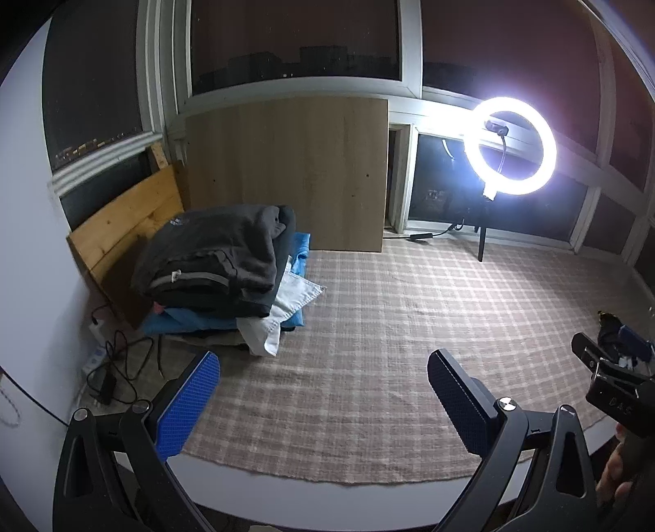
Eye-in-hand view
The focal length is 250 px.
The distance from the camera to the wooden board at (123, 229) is 43 cm.
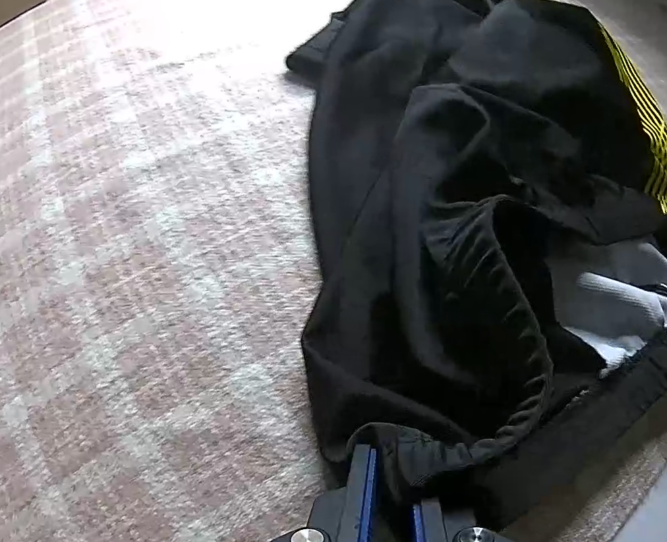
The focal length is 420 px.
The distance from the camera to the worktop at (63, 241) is 16 cm.
